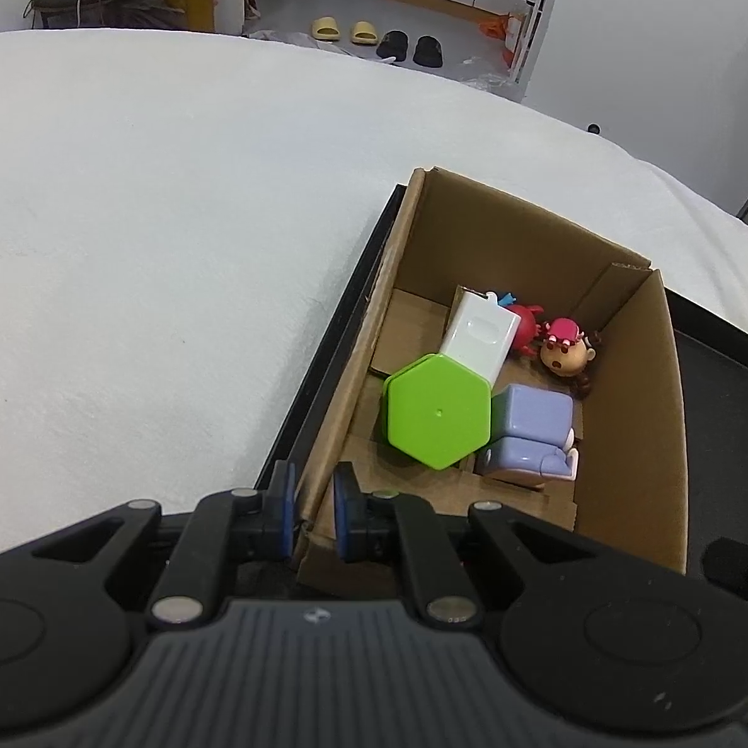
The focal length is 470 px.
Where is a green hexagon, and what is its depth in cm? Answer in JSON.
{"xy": [437, 405], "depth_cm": 19.3}
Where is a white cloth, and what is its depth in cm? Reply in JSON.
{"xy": [87, 251], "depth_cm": 31.0}
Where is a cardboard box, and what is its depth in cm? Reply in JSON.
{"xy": [458, 231], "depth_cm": 24.3}
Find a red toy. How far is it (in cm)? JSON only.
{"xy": [528, 331], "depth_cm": 25.0}
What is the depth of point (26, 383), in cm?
25.2
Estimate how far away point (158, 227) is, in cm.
32.5
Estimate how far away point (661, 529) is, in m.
0.145
